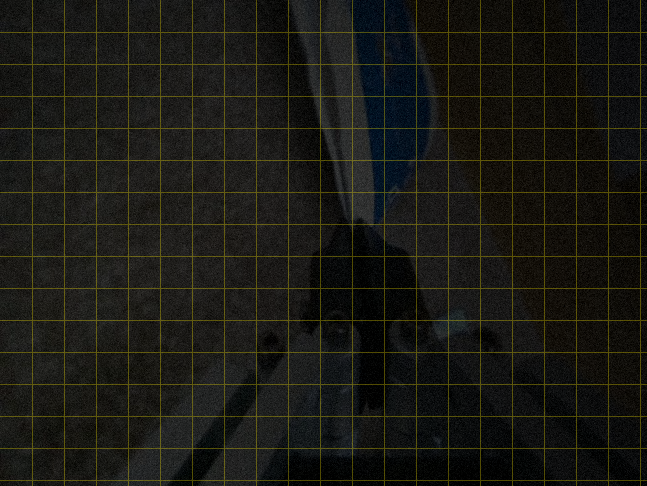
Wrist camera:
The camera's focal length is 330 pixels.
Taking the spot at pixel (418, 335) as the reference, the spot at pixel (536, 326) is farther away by 24 cm.
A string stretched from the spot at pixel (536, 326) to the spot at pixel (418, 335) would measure 31 cm.
